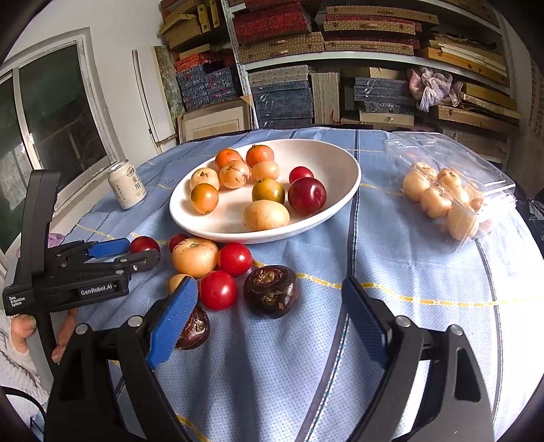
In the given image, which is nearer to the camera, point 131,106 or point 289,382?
point 289,382

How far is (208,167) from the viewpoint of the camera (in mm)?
346

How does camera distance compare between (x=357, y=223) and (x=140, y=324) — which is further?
(x=357, y=223)

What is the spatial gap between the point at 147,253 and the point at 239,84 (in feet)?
4.753

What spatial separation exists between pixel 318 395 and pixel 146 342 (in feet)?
0.353

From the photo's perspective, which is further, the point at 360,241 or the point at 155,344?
the point at 360,241

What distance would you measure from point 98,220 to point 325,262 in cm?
48.3

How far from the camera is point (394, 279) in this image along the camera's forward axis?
151 millimetres

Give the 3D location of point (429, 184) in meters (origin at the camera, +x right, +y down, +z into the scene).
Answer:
(0.199, -0.049, 0.199)

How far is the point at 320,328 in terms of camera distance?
13.5cm

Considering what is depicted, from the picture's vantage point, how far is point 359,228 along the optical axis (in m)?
0.203

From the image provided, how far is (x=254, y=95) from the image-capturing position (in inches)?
47.71

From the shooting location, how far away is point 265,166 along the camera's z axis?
0.286m

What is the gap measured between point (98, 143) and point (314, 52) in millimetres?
1501

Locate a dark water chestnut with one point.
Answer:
(270,292)

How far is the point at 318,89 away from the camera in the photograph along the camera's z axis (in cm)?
106.6

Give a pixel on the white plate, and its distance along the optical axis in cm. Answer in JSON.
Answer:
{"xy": [272, 238], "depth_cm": 18.4}

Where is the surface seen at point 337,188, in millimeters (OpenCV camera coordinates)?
(87, -44, 251)

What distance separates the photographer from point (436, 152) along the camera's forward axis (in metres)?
0.217
